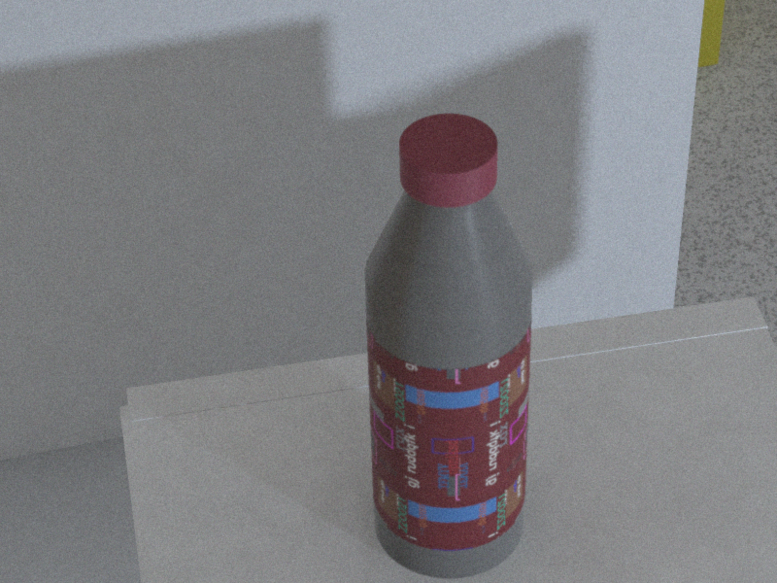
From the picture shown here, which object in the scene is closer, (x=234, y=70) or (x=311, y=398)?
(x=311, y=398)

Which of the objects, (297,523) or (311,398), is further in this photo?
(311,398)

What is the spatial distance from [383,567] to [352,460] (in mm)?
53

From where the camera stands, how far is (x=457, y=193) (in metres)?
0.605

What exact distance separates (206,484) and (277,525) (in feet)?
0.111

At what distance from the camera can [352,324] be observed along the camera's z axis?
114.1 cm

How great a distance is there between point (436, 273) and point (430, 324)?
0.055 feet

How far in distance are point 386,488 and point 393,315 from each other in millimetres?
85

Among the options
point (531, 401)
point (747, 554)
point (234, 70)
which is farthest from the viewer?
point (234, 70)

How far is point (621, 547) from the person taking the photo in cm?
71.5

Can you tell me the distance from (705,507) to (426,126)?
0.653ft

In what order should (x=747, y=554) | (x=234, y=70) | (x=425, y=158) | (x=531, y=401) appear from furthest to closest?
(x=234, y=70) > (x=531, y=401) > (x=747, y=554) > (x=425, y=158)

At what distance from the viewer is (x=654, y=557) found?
0.711m

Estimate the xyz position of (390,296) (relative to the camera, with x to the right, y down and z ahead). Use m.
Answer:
(0.001, 0.002, 0.630)

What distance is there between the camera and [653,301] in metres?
1.190

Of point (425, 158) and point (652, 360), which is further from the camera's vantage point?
point (652, 360)

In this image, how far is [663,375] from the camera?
2.555 ft

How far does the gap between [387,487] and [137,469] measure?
110 millimetres

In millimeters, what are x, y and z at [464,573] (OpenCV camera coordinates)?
(27, 99, 705)

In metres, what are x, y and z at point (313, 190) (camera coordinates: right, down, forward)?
(-0.040, -0.053, 1.070)

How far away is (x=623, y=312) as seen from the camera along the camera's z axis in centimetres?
119.0

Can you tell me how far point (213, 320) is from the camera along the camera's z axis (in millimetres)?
1112

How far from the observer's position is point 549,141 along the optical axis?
1088 mm
